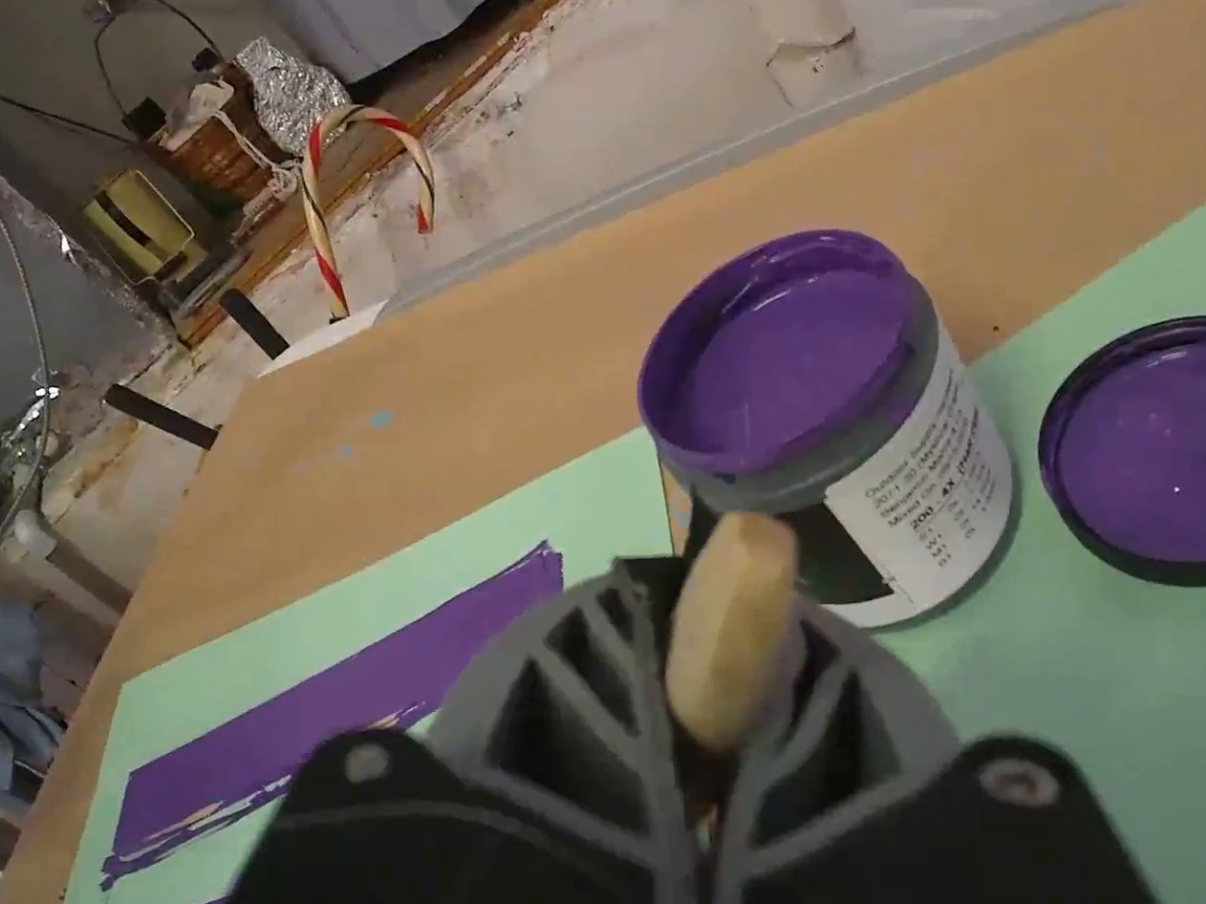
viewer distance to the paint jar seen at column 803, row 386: 21.4 cm
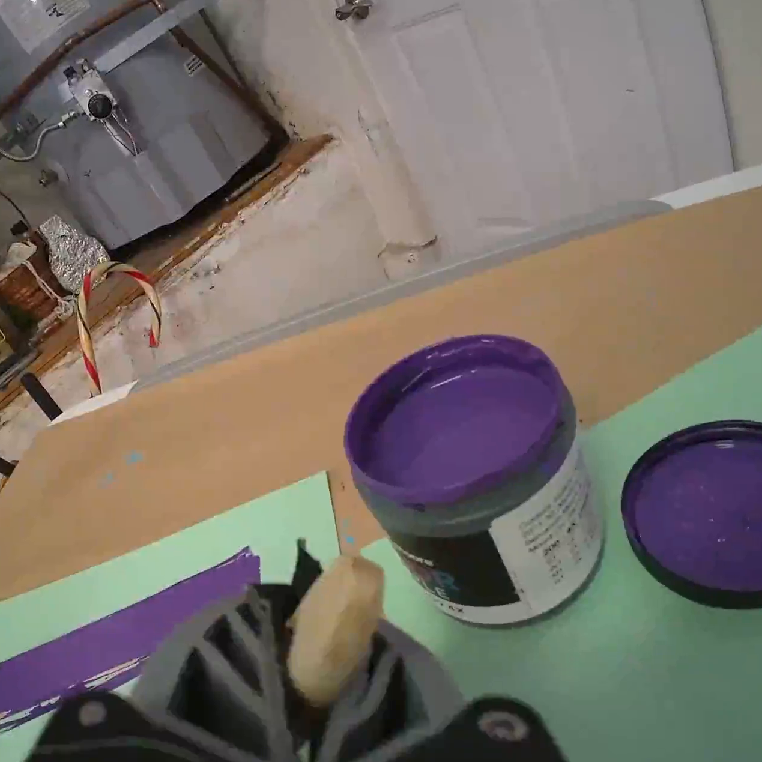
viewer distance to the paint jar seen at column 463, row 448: 18.2 cm
